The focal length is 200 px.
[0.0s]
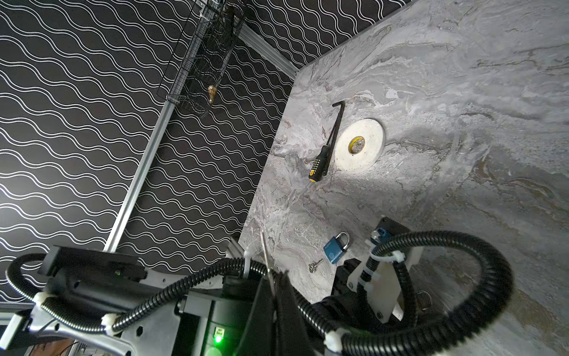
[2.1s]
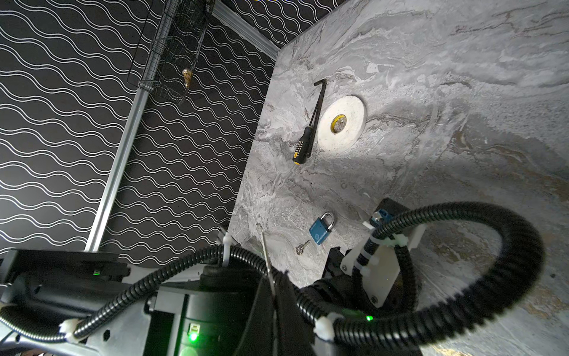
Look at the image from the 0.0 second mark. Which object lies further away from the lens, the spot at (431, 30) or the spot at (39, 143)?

the spot at (39, 143)

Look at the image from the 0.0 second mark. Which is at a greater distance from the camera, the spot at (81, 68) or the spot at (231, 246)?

the spot at (231, 246)

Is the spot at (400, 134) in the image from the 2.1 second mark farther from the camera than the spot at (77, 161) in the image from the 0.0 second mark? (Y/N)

N

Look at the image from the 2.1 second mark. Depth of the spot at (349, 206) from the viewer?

36.9 cm

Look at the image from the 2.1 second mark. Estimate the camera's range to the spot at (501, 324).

19.8 cm

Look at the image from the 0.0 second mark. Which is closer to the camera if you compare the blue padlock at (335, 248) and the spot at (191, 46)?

the blue padlock at (335, 248)

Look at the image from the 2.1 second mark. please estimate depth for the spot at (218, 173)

79.2 cm

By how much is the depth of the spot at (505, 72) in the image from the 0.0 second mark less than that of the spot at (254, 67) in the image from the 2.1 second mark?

55.7 cm

